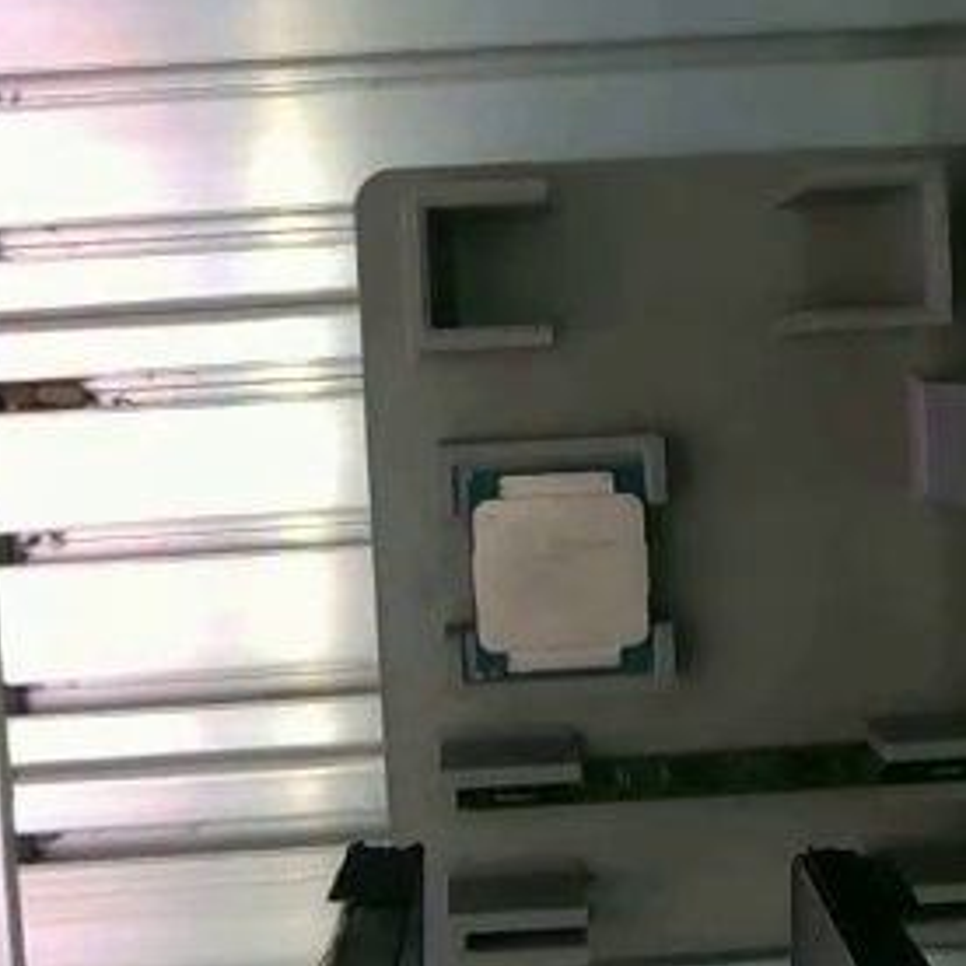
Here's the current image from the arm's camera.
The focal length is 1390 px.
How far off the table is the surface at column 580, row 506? Its height is 21mm.
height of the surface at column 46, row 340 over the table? It's 0mm up.
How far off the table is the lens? It's 363mm up.
